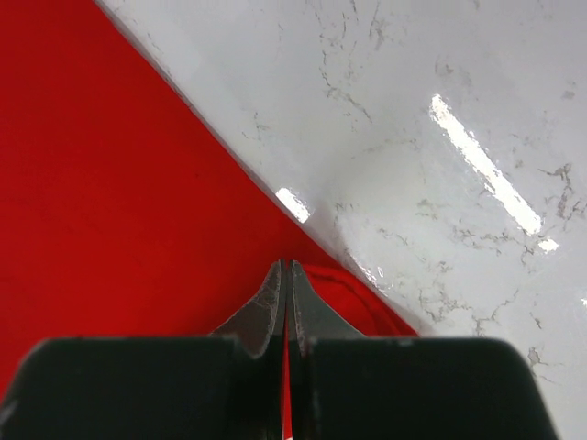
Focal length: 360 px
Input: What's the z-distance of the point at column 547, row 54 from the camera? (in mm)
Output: 132 millimetres
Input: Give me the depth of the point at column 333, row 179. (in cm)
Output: 17.2 centimetres
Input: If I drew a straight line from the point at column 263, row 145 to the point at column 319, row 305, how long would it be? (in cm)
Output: 10.0 centimetres
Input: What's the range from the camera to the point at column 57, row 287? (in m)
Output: 0.254 metres
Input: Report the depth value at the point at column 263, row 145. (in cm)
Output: 17.4 centimetres
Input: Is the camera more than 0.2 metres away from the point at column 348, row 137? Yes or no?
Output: No
